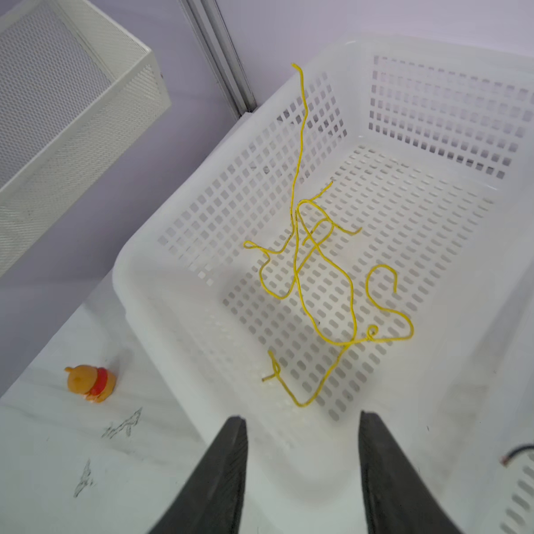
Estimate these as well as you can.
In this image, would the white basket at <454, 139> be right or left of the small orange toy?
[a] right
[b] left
a
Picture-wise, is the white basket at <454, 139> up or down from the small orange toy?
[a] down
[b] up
b
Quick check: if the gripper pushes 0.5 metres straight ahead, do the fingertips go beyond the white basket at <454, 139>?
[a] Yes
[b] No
a
